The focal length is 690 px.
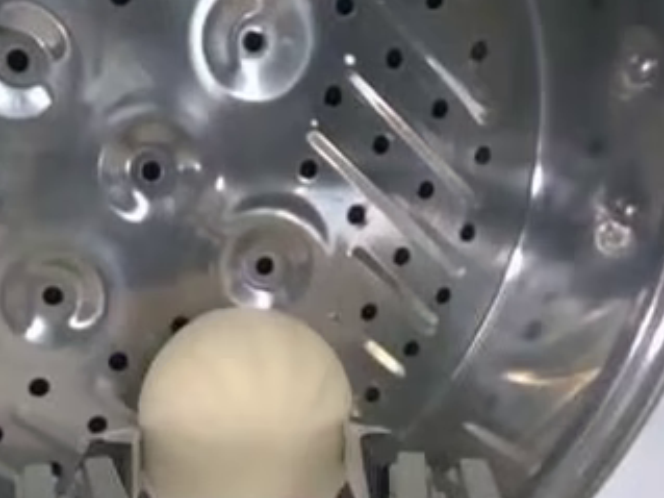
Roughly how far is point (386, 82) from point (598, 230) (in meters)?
0.08

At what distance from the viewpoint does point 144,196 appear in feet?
0.72

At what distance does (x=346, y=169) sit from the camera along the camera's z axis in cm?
24.3

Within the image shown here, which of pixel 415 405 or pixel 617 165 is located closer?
pixel 617 165

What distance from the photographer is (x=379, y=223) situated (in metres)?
0.25

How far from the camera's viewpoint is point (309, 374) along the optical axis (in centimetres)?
23.2

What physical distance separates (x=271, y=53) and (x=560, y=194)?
112 millimetres

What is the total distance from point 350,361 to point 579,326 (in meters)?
0.08

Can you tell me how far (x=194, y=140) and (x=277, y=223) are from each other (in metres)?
0.04

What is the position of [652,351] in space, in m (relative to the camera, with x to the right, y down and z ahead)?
(0.090, 0.029, 0.212)

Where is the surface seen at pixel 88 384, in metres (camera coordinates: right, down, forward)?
(-0.083, 0.046, 0.225)

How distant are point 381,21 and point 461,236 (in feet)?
0.27

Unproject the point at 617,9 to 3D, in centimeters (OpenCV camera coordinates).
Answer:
(8.2, -7.0, 22.3)

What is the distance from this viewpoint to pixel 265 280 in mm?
241

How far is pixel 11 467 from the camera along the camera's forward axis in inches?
9.14

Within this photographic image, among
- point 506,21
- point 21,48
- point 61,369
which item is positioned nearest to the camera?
point 21,48

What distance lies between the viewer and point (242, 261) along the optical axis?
23.7 centimetres

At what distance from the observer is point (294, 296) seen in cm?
24.6

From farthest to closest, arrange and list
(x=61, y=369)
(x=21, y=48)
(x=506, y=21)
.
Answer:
(x=506, y=21)
(x=61, y=369)
(x=21, y=48)

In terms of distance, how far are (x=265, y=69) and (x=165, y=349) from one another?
98mm

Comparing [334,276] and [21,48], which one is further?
[334,276]

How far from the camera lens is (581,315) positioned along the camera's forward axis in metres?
0.24

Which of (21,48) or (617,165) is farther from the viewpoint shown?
(617,165)
